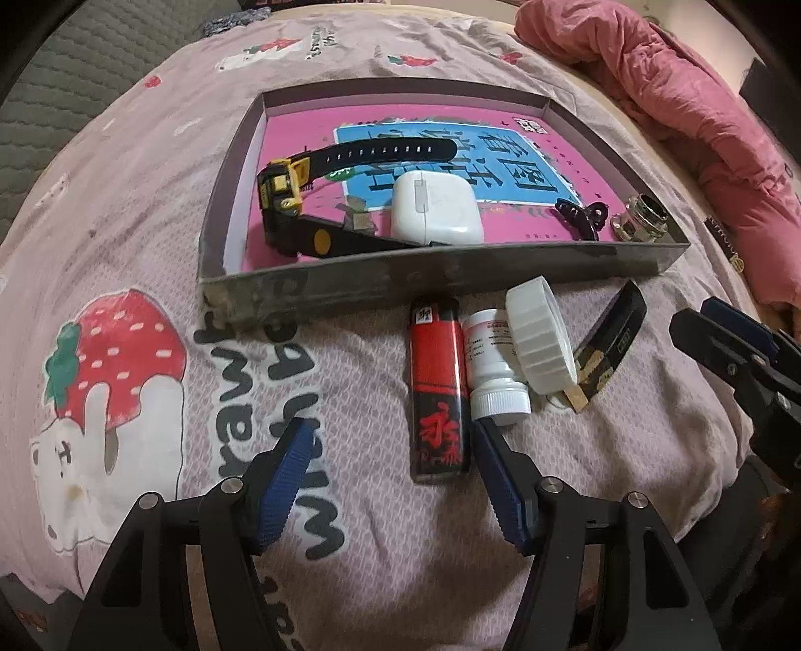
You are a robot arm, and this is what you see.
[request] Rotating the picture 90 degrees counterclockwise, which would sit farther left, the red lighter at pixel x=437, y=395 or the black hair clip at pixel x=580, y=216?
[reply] the black hair clip
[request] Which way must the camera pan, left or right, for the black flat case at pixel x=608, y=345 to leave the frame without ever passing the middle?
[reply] left
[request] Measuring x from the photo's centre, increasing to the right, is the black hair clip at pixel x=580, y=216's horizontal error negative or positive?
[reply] positive
